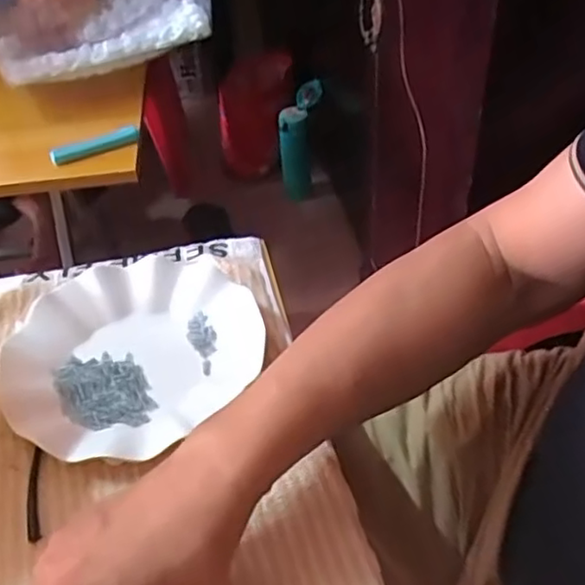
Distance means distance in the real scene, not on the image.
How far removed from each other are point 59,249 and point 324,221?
0.643 metres

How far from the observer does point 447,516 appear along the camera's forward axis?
0.447 metres

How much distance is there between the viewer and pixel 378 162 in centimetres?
89.9

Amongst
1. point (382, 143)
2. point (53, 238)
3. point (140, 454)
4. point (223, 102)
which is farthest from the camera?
point (223, 102)

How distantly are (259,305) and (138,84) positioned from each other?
0.459m

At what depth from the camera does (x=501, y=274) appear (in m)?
0.396

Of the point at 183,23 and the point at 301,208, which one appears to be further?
the point at 301,208

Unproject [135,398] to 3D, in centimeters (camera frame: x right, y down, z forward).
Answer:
(-10.6, 7.2, 42.8)

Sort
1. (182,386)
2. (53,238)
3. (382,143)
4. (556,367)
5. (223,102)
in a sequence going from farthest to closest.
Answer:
(223,102) → (53,238) → (382,143) → (556,367) → (182,386)

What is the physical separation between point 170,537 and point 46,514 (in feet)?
0.470

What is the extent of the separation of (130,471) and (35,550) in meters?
0.068

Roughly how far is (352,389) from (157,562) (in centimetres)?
13.7

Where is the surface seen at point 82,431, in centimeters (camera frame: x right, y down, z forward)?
(-13.4, 8.9, 40.2)

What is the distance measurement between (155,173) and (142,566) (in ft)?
4.046

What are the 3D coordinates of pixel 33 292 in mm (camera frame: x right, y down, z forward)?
(-213, 0, 520)

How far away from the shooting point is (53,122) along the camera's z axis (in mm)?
771

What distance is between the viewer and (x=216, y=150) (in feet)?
4.933

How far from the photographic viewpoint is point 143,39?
0.793 m

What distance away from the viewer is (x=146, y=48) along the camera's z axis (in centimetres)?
79.1

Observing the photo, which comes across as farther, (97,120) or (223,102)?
(223,102)

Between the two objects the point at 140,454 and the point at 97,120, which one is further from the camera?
the point at 97,120

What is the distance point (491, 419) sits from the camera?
1.527 ft

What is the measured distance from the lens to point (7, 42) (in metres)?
0.891
